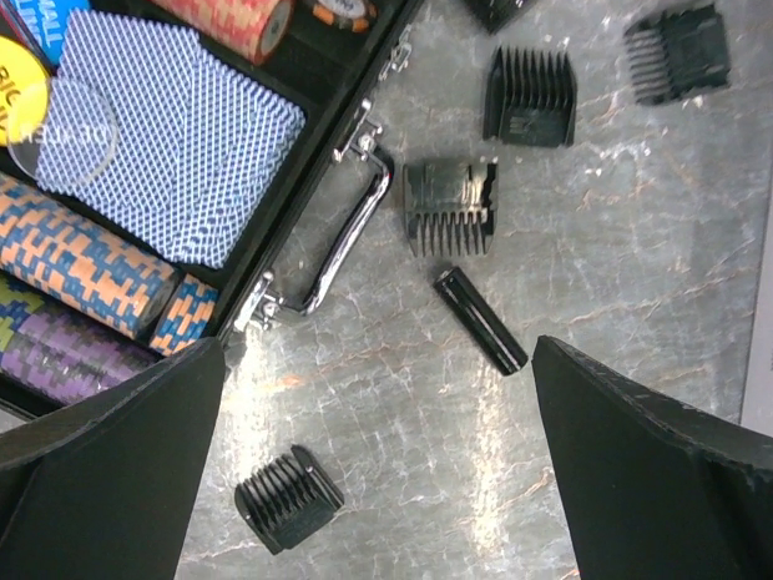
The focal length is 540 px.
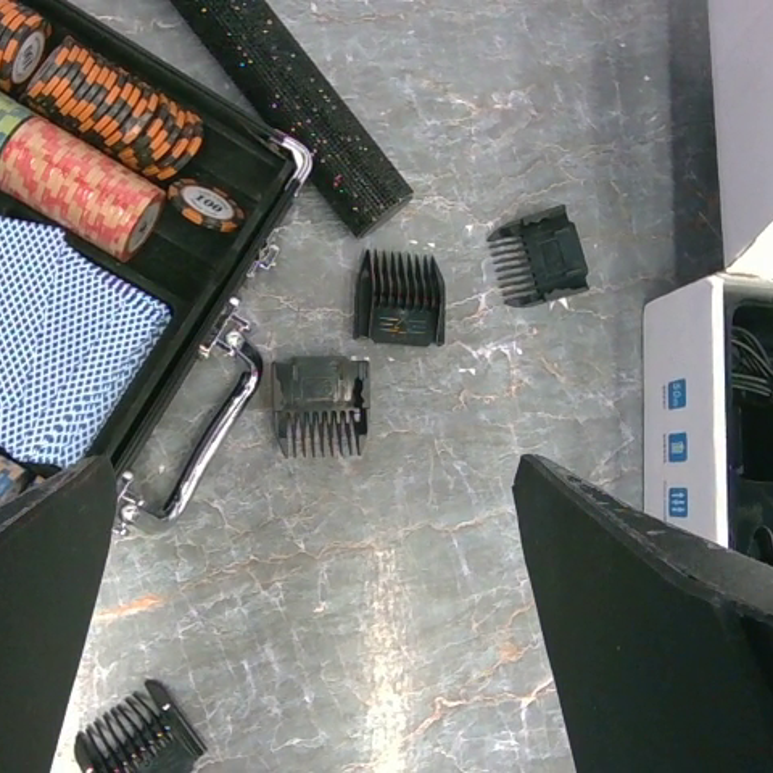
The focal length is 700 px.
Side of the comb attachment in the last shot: right.
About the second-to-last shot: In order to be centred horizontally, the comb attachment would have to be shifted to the left.
